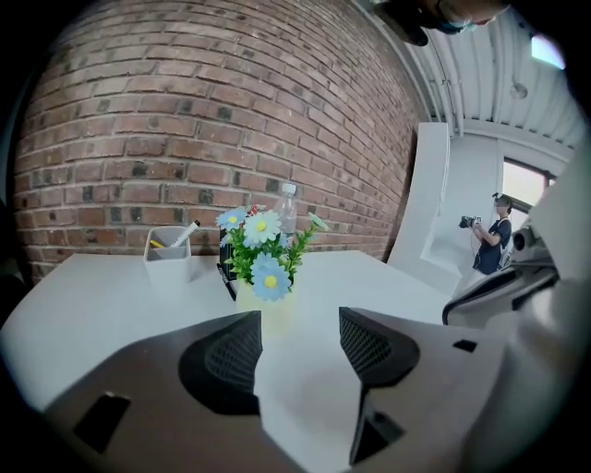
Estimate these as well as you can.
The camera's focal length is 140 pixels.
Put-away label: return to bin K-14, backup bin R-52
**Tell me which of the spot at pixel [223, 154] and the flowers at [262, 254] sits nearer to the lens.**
flowers at [262, 254]

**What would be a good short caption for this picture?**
Gripper approaching potted daisies on a white table

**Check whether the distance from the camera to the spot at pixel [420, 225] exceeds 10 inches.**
yes

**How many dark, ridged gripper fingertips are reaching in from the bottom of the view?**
There are two dark gripper fingertips.

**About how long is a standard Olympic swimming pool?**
An Olympic swimming pool is 50 metres long.

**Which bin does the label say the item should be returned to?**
It should be returned to bin K-14.

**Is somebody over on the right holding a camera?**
Yes, someone is.

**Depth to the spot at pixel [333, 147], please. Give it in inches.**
19.5

